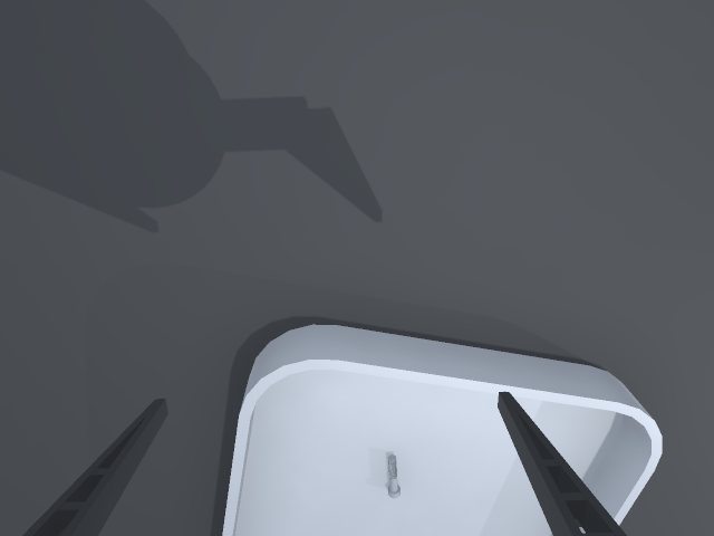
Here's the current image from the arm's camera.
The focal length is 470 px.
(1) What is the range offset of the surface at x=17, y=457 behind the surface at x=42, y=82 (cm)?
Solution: Approx. 8.5cm
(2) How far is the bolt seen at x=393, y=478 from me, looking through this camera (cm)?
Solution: Approx. 28.7cm
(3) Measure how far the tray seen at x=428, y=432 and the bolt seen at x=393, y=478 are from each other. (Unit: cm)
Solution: Approx. 3.7cm
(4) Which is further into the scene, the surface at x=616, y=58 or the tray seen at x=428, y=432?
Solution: The tray seen at x=428, y=432
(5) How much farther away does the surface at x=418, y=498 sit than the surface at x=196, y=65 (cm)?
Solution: Approx. 10.9cm
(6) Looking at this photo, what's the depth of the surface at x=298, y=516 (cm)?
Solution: Approx. 30.7cm
